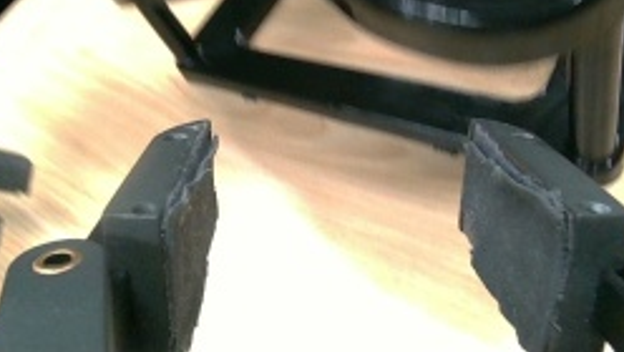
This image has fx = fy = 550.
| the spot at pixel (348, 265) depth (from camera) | 0.25 m. |
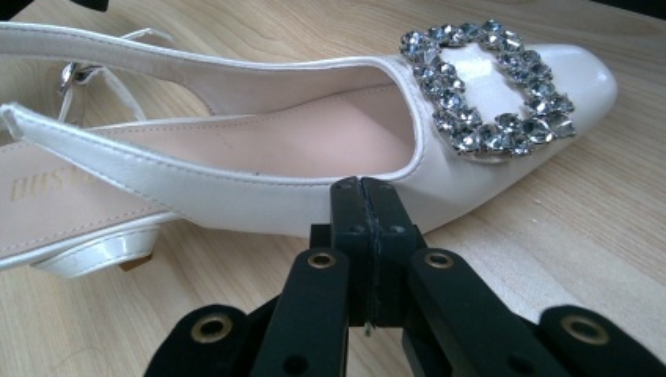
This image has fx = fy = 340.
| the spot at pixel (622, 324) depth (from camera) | 0.10 m. |
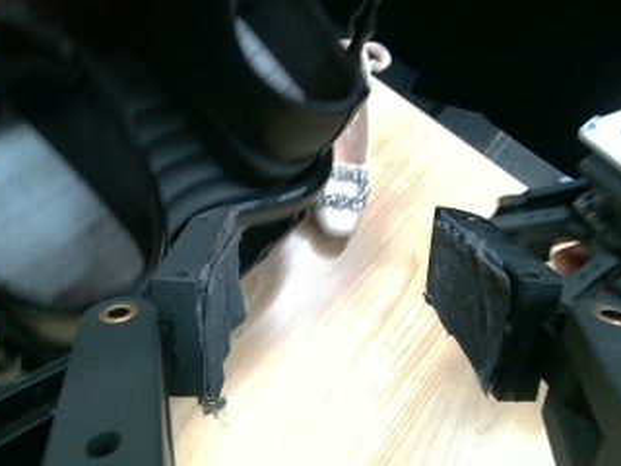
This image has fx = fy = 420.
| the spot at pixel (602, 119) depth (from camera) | 0.23 m. |
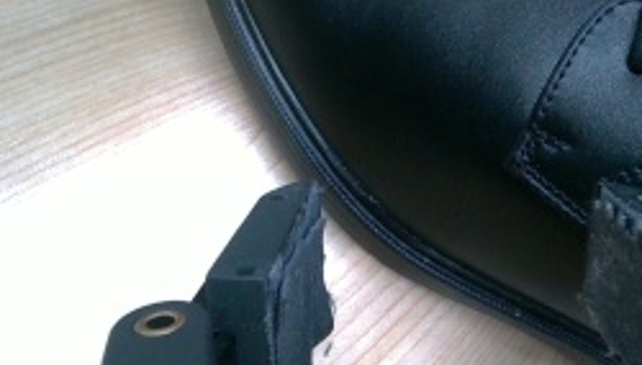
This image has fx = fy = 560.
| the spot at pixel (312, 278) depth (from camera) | 0.09 m. |
